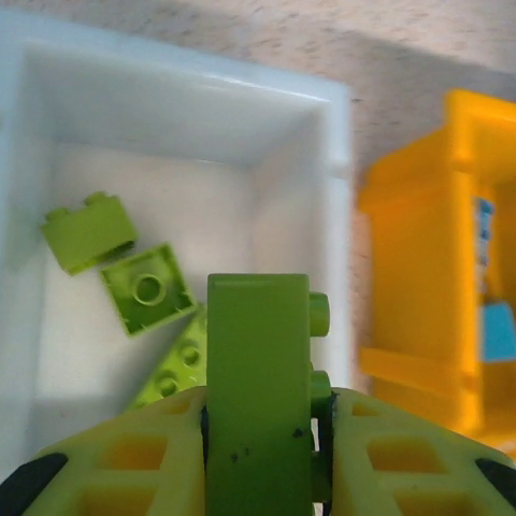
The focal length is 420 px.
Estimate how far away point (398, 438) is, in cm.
6.7
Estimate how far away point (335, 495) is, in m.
0.054
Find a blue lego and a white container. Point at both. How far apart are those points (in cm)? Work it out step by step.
Blue lego: pixel (501, 339), depth: about 23.5 cm
White container: pixel (224, 155), depth: about 20.4 cm
Difference across the image: about 18.1 cm
Depth difference = 23.5 - 20.4 = 3.1 cm
Total distance = sqrt(difference across the image^2 + depth difference^2) = sqrt(18.1^2 + 3.1^2) = 18.4 cm
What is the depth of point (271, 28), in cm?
24.1
